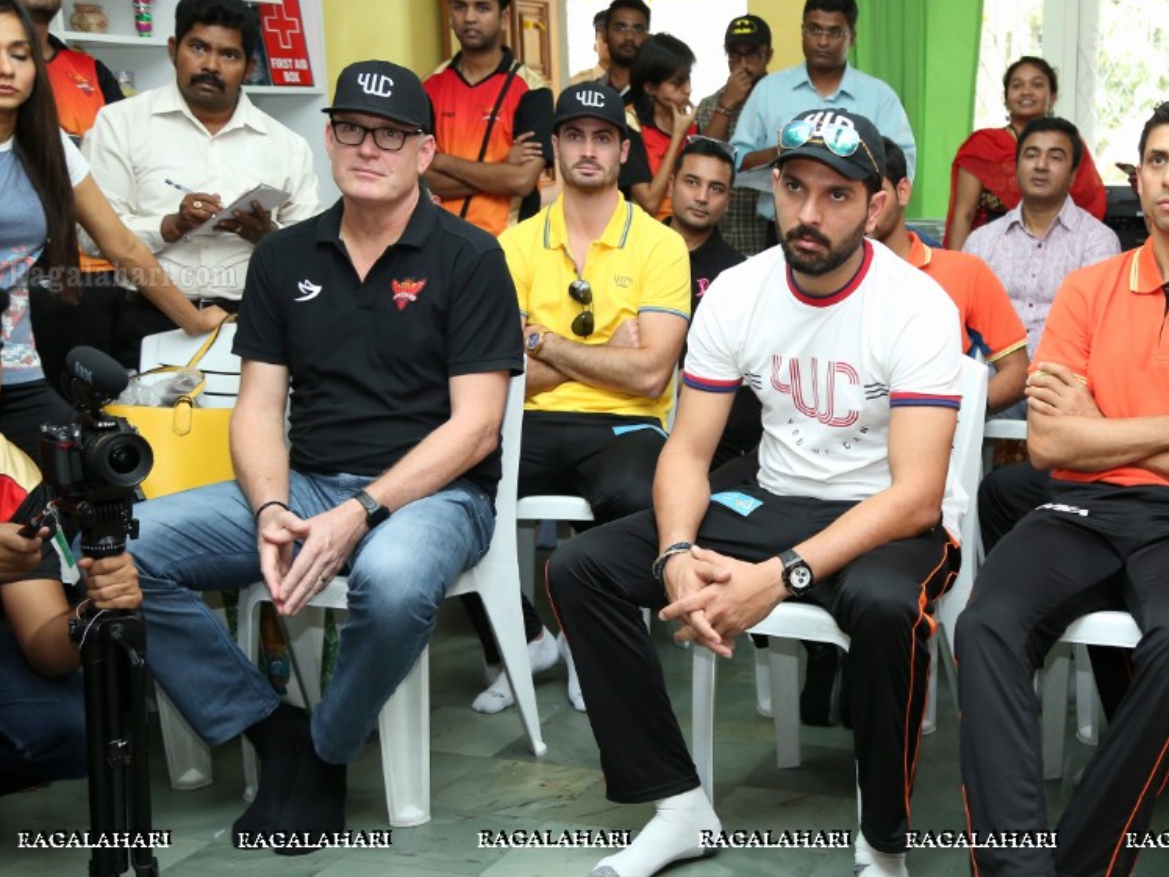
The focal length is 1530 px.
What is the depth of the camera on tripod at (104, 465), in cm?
211.5
